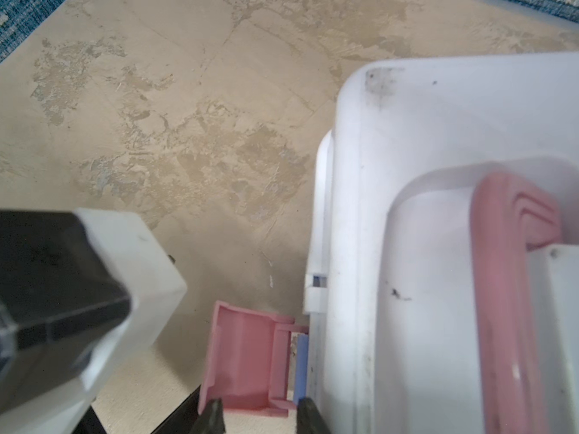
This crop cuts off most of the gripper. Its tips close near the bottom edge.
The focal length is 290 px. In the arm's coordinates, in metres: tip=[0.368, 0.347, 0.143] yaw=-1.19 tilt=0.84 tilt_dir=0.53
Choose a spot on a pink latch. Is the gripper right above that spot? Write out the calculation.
Pink latch: pixel (244, 357)
Spot straight below the gripper: (276, 401)
Offset right in the image: about -0.016 m
Offset up in the image: about 0.020 m
Image right, in the arm's axes = (cos(yaw), sin(yaw)) = (cos(-1.19), sin(-1.19)) = (0.372, -0.928)
Image up, in the arm's axes = (-sin(yaw), cos(yaw)) = (0.928, 0.372)
Move = offset right * image right + offset up * image up = -0.016 * (0.372, -0.928) + 0.020 * (0.928, 0.372) = (0.013, 0.022) m
Target = tip + move = (0.368, 0.347) + (0.013, 0.022) = (0.381, 0.369) m
Length of the move = sqrt(0.013^2 + 0.022^2) = 0.026 m
Lined up (within 0.02 m)? 0.026 >= 0.02, so no
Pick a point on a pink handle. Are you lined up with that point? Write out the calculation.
Pink handle: pixel (513, 313)
Spot straight below the gripper: (276, 401)
Offset right in the image: about 0.066 m
Offset up in the image: about 0.026 m
Image right, in the arm's axes = (cos(yaw), sin(yaw)) = (cos(-1.19), sin(-1.19)) = (0.372, -0.928)
Image up, in the arm's axes = (-sin(yaw), cos(yaw)) = (0.928, 0.372)
Move = offset right * image right + offset up * image up = 0.066 * (0.372, -0.928) + 0.026 * (0.928, 0.372) = (0.049, -0.052) m
Target = tip + move = (0.368, 0.347) + (0.049, -0.052) = (0.417, 0.295) m
Length of the move = sqrt(0.049^2 + (-0.052)^2) = 0.071 m
Lined up (within 0.02 m)? 0.071 >= 0.02, so no
